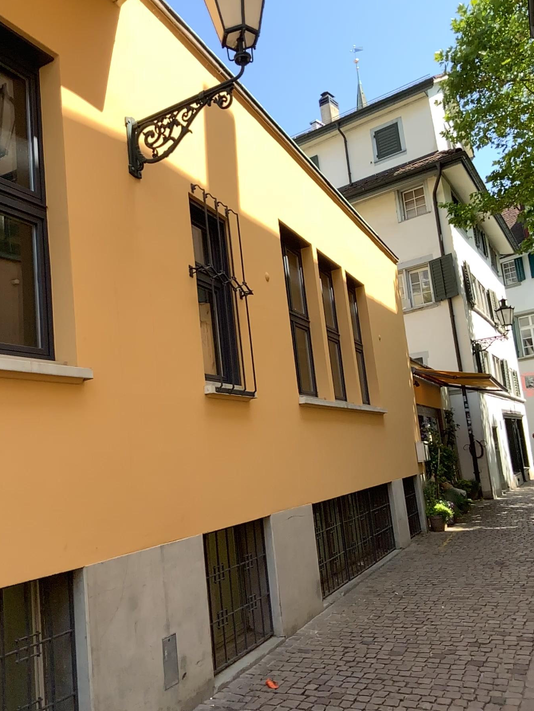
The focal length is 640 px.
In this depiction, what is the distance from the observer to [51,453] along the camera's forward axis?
335 cm

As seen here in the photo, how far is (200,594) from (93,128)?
10.5 feet

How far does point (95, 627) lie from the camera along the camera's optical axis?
3479 millimetres

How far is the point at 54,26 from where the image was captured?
13.1ft

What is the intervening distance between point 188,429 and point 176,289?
3.43 feet

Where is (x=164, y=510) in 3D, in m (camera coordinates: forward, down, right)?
(4.18, 1.02, -0.67)

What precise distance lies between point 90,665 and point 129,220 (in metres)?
2.76

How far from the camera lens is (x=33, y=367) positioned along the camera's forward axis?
3296mm

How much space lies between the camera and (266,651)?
4945 millimetres

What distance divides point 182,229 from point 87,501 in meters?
2.30

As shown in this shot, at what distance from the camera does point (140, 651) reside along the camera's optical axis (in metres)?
3.69

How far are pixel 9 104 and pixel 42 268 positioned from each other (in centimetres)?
111

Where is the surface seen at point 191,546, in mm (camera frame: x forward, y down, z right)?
(4314, 1295, -510)

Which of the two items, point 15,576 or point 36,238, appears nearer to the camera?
point 15,576

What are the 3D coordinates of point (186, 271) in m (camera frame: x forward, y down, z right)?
(4.92, -0.65, -0.63)

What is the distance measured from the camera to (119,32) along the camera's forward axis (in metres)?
4.63

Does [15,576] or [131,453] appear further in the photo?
[131,453]

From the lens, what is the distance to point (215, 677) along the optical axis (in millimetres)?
4360

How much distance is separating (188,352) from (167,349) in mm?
290

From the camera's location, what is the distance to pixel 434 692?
392 centimetres
